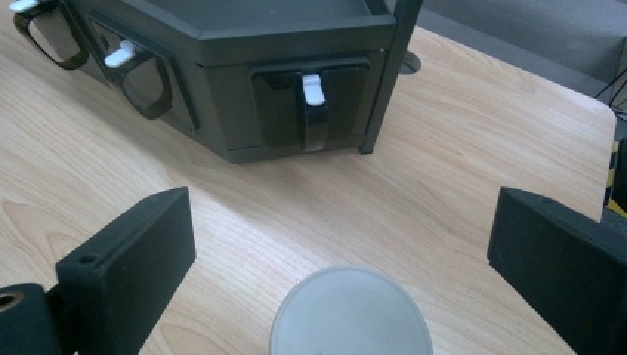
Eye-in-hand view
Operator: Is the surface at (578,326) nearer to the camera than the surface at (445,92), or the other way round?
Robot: The surface at (578,326)
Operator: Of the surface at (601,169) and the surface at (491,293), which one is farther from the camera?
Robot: The surface at (601,169)
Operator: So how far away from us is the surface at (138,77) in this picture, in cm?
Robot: 24 centimeters
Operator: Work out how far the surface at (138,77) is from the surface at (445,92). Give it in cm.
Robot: 31 centimeters
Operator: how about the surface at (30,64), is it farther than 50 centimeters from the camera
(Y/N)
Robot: N
